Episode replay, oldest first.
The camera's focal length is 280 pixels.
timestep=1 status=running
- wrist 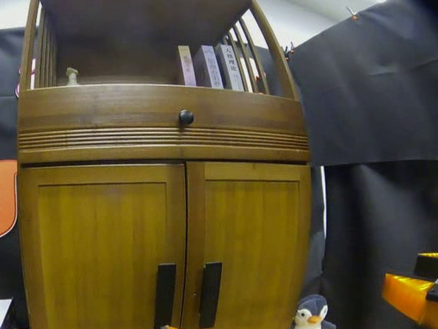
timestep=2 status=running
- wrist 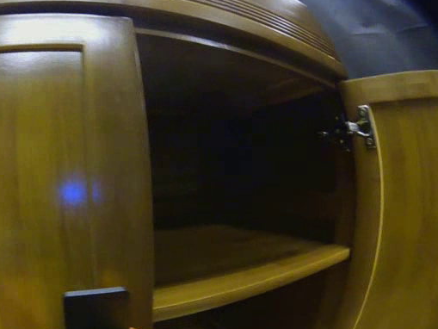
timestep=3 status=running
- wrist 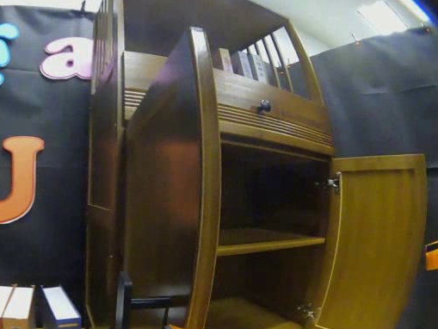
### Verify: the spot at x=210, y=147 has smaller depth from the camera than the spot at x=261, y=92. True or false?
true

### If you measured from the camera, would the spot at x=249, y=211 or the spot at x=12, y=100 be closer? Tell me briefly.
The spot at x=12, y=100 is nearer.

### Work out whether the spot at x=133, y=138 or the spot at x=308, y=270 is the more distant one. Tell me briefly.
the spot at x=308, y=270

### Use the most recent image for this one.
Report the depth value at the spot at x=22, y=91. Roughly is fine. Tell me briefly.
Depth: 661 millimetres.

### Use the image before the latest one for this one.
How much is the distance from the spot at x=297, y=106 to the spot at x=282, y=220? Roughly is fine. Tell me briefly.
It's about 177 millimetres.

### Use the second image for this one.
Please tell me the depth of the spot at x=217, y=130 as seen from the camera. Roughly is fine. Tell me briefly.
Maybe 536 millimetres.

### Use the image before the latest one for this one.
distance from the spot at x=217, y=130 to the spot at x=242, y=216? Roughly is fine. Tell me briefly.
Around 187 millimetres.

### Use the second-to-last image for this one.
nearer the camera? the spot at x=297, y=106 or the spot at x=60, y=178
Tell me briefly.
It's the spot at x=60, y=178.

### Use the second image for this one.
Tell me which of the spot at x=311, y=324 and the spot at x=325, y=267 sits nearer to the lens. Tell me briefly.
It's the spot at x=325, y=267.

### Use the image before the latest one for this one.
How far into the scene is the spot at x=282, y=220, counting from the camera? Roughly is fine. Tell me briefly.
Its depth is about 393 millimetres.

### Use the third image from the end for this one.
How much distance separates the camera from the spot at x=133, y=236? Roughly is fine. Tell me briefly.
399 millimetres or so.

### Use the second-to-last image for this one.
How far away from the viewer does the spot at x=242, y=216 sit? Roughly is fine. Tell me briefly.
It's about 471 millimetres away.

